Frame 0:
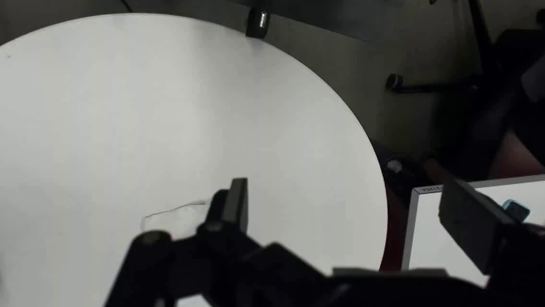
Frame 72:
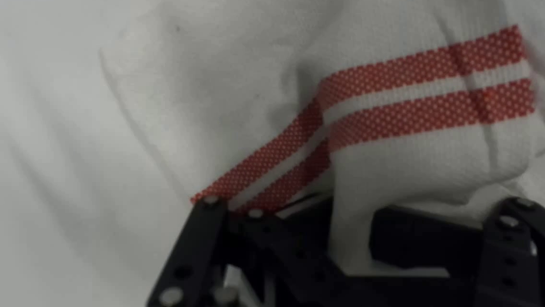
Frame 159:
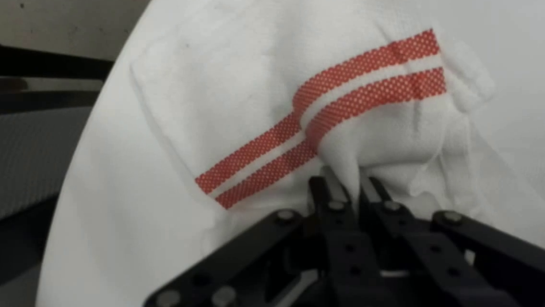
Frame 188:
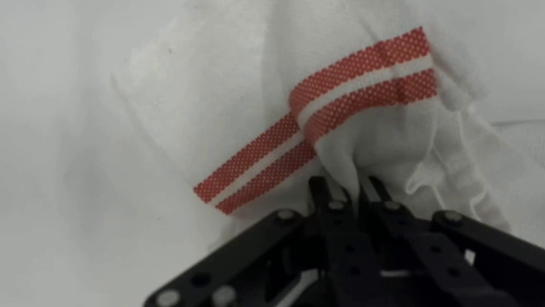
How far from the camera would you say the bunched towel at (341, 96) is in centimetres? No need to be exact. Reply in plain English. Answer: Its depth is about 16 cm.
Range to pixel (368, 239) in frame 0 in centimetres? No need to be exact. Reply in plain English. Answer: Somewhere near 72 cm.
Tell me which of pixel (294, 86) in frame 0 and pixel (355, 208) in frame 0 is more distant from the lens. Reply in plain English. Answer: Pixel (355, 208) in frame 0 is the more distant one.
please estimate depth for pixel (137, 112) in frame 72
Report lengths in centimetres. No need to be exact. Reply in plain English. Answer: 15 cm.
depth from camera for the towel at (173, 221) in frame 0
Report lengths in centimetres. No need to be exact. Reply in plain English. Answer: Estimated at 66 cm.
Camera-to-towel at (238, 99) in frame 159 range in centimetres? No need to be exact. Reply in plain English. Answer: The towel at (238, 99) in frame 159 sits about 18 cm away.
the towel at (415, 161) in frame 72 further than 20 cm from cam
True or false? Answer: false
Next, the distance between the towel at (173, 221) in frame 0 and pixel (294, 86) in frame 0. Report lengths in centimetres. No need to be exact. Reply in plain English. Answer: That's roughly 33 cm.
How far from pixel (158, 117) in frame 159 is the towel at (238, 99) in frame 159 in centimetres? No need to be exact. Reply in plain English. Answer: Around 5 cm, point to point.
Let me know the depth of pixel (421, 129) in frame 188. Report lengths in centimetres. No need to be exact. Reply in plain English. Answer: It's about 16 cm away.
